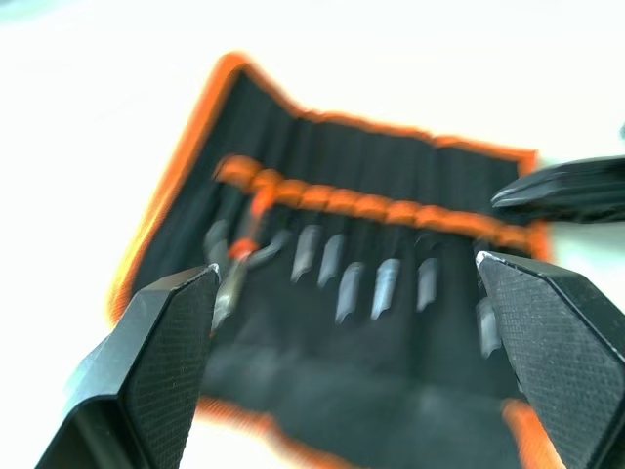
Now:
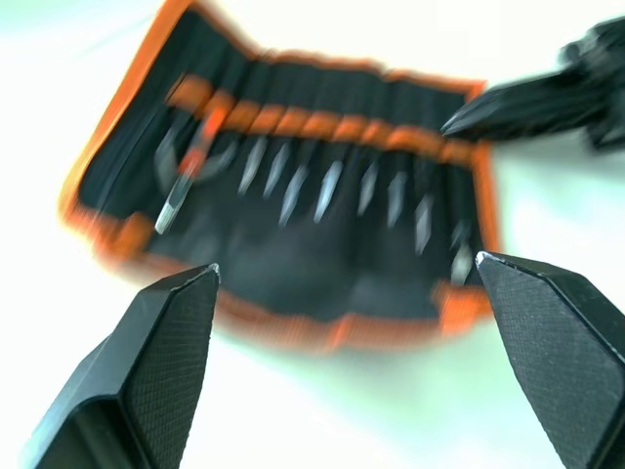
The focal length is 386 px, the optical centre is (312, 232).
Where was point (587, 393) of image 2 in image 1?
on the gripper
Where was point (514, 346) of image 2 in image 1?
on the gripper
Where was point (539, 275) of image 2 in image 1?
on the gripper
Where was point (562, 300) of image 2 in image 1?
on the gripper
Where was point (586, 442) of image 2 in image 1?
on the gripper
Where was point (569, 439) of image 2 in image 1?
on the gripper
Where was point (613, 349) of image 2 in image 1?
on the gripper
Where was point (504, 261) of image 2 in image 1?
on the gripper
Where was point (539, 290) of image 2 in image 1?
on the gripper
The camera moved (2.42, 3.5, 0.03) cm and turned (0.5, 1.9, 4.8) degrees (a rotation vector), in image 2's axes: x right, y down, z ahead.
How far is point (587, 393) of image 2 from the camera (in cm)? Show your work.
Match in image 1: it moves with the camera, so can't triangulate
Depth by eye ≈ 6.2 cm
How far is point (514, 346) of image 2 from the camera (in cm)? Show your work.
Match in image 1: it moves with the camera, so can't triangulate
Depth by eye ≈ 8.6 cm
